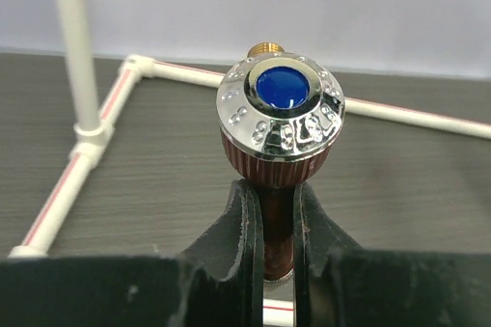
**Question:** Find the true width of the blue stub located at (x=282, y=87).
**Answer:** 15 mm

